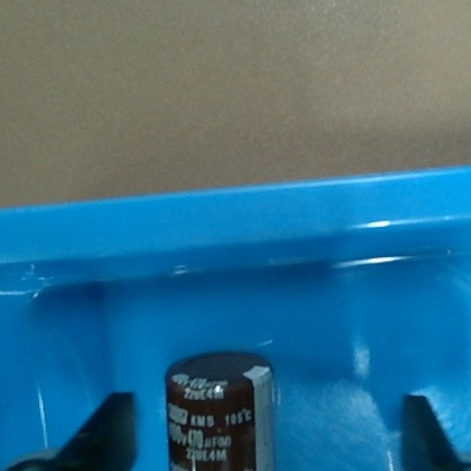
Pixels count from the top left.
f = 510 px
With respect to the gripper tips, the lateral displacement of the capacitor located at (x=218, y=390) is 0.4 inches left.
